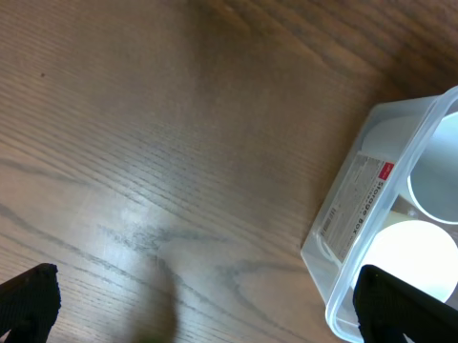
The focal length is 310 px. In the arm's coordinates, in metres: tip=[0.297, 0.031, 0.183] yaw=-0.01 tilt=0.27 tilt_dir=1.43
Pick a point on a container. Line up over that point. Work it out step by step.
Container: at (363, 198)
Spot straight below the gripper: (194, 168)
Offset right in the picture ≈ 0.121 m
Offset up in the picture ≈ -0.008 m
Picture right, in the arm's axes = (cos(yaw), sin(yaw)) = (cos(-0.01), sin(-0.01)) = (1.000, -0.010)
Picture up, in the arm's axes = (-sin(yaw), cos(yaw)) = (0.010, 1.000)
Move = offset right × picture right + offset up × picture up = 0.121 × (1.000, -0.010) + (-0.008) × (0.010, 1.000) = (0.121, -0.009) m
Goal = tip + move = (0.297, 0.031) + (0.121, -0.009) = (0.418, 0.022) m
Length of the move = √(0.121² + (-0.009)²) = 0.121 m
Lined up before the move (within 0.02 m)? 0.121 ≥ 0.02, so no
